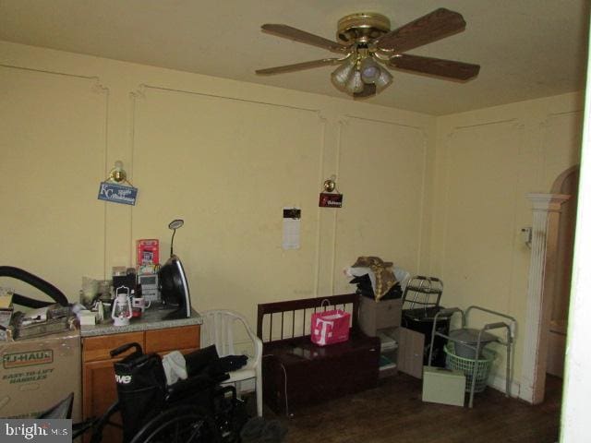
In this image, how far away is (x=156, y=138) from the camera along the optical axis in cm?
317

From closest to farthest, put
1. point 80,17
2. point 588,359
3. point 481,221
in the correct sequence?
point 588,359 < point 80,17 < point 481,221

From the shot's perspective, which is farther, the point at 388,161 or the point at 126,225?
the point at 388,161

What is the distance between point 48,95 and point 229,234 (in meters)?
1.66

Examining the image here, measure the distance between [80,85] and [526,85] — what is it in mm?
3378

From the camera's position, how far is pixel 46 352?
2.34m

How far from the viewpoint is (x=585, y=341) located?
434 mm

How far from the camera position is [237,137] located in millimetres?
3484

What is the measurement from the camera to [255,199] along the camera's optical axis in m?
3.60

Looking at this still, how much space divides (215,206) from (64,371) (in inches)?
63.3

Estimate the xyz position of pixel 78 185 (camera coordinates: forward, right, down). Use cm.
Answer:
(295, -157, -26)

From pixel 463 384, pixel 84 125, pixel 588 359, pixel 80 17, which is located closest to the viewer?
pixel 588 359

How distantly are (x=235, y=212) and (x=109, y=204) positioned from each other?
1001 millimetres

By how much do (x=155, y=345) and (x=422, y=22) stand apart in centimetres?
241

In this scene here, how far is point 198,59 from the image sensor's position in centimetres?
290

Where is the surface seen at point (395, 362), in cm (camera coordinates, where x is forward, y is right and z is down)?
(416, 103, 144)

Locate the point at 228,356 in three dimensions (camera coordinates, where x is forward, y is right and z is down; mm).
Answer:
(3021, -497, 1005)

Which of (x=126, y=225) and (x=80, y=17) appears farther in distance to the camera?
(x=126, y=225)

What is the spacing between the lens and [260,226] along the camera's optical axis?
143 inches

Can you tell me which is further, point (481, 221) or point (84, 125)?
point (481, 221)

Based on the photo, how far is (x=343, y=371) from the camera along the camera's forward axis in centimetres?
359

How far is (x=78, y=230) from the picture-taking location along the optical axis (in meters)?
2.97

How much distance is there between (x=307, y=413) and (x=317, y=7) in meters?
2.94
